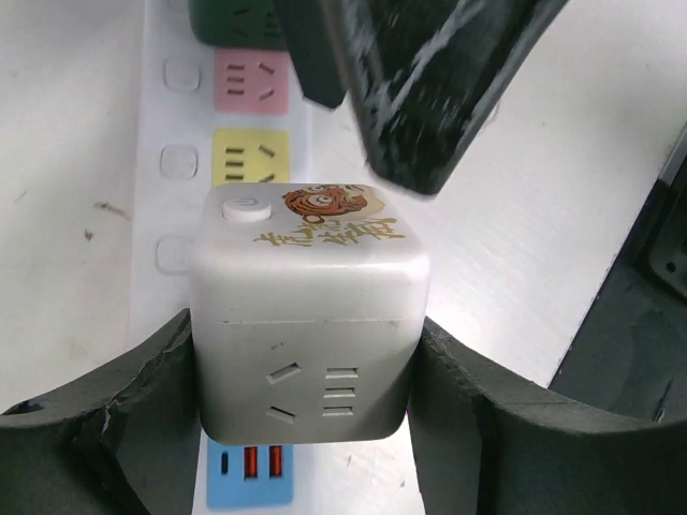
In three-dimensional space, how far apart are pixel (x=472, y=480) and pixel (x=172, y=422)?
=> It's about 2.5 inches.
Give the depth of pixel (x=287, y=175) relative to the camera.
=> I'd estimate 8.3 inches.
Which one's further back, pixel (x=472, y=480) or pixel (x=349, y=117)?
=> Pixel (x=349, y=117), by depth.
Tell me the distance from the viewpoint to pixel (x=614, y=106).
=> Estimated at 11.8 inches.
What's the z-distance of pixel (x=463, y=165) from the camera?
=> Close to 10.4 inches.
